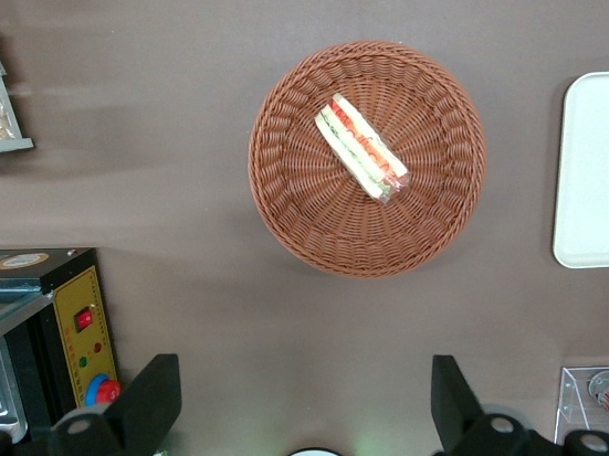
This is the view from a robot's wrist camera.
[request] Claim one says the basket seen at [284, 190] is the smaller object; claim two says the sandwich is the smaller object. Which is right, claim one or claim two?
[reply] claim two
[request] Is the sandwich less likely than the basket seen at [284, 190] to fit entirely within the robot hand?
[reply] no
